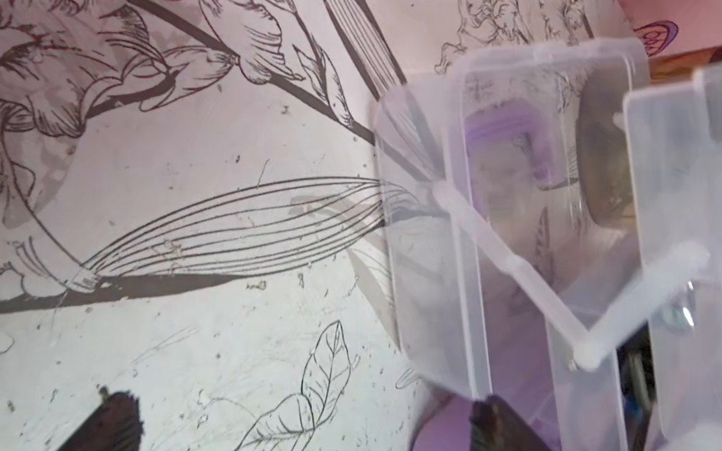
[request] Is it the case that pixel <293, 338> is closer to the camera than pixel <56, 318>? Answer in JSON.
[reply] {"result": false}
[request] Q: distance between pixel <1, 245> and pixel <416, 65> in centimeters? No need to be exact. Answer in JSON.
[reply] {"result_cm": 21}
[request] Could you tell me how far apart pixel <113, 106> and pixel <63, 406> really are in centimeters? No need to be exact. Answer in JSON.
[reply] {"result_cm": 9}
